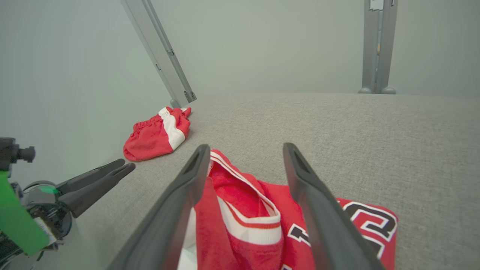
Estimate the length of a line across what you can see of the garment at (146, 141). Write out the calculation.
Actual size ≈ 17.4 cm
Edges: (124, 154), (187, 118)
Apparent size = √((187 - 124)² + (154 - 118)²) = 73 px
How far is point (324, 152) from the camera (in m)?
0.25
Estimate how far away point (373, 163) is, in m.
0.21
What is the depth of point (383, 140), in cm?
23.6
